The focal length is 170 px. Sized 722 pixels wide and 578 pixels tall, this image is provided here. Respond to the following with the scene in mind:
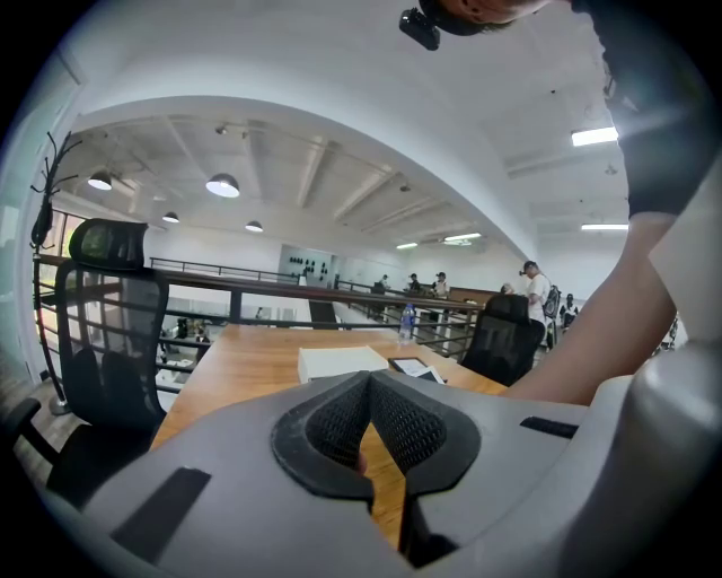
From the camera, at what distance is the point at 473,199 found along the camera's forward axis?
1657 millimetres

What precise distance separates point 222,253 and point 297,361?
252.65 inches

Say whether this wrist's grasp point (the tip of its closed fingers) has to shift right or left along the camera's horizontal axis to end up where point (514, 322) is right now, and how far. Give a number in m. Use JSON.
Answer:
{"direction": "right", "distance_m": 0.944}

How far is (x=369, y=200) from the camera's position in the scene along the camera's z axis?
4.656m

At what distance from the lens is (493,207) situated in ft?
6.312

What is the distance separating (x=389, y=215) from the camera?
5215 mm

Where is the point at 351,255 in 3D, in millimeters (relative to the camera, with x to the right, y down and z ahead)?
(-483, -1260, 6706)

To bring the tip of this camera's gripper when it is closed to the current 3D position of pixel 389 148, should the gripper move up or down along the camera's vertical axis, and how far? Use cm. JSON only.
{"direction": "up", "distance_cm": 114.7}

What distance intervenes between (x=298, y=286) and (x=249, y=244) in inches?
223.86

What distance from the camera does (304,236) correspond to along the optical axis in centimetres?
588.0

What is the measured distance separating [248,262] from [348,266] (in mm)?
3690

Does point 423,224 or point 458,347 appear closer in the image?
point 458,347

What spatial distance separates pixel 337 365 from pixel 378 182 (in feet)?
13.534

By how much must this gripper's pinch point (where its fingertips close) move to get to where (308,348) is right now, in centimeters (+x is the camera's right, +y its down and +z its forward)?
(-24.1, 20.7, 57.2)

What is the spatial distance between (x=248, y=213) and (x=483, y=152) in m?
6.479

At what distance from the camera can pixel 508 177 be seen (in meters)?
2.164

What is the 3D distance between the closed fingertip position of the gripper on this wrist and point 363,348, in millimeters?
515

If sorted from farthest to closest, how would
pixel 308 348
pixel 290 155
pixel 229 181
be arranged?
pixel 290 155, pixel 229 181, pixel 308 348

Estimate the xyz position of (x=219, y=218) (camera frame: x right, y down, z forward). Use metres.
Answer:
(-4.841, -2.315, 4.485)

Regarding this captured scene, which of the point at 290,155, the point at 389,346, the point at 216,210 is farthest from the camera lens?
the point at 216,210

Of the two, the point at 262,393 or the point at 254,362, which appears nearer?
the point at 262,393

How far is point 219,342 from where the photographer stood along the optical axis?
0.521 m

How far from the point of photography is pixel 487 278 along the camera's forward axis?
15.094 ft

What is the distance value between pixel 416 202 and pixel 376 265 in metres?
3.189

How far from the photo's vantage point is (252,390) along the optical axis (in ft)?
1.147

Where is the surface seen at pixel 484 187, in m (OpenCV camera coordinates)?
(1.623, -1.334, 1.810)
